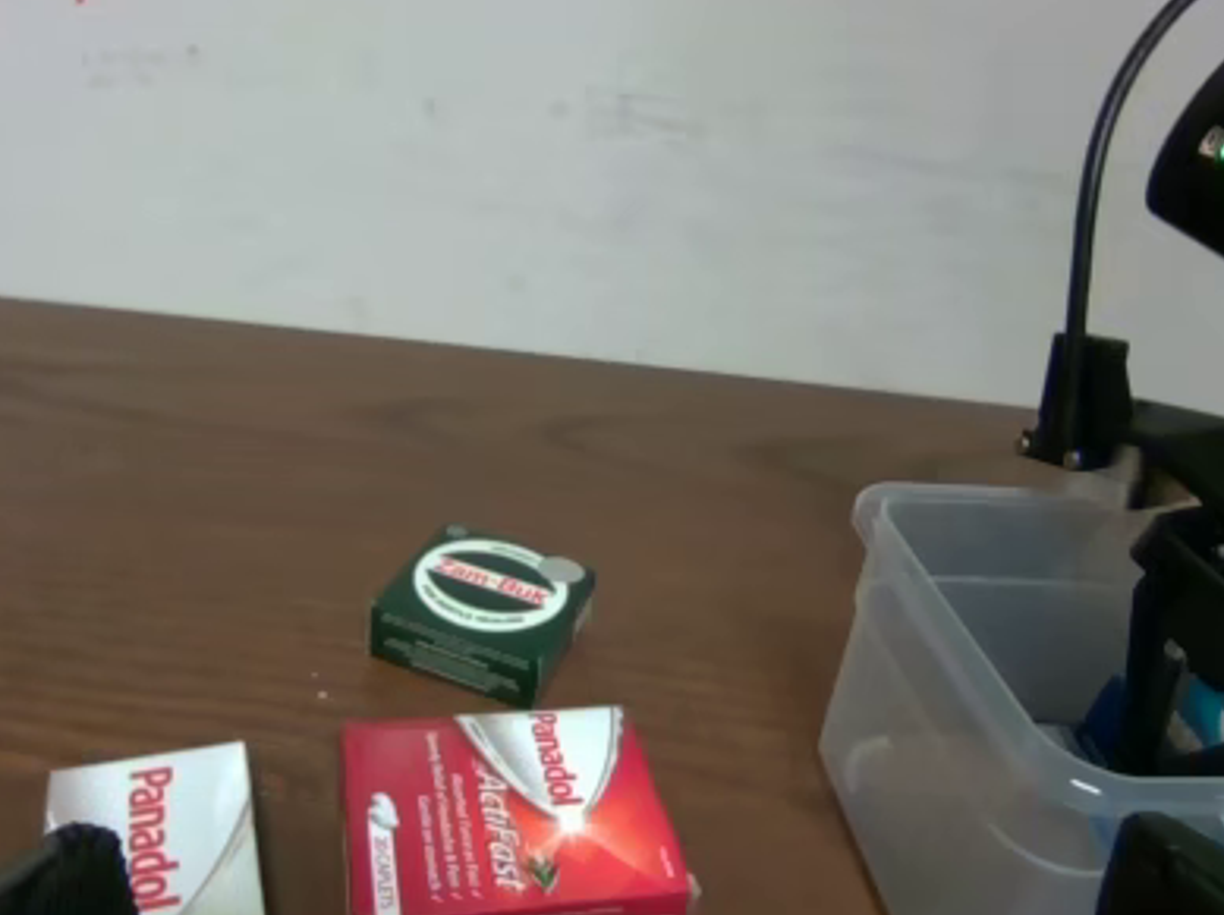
<question>How far is the red box near (517, 875) away from the green box near (482, 608), in inches?</question>
<answer>4.6</answer>
<question>From this vantage point, how far off is the red box near (517, 875), in inches?</question>
<answer>10.3</answer>
<question>How wide is the green box near (482, 608) where the fingers would close on it, in inches?</question>
<answer>2.7</answer>
<question>Where along the depth axis is the green box near (482, 608), counting from the camera, in inches?</question>
<answer>14.2</answer>
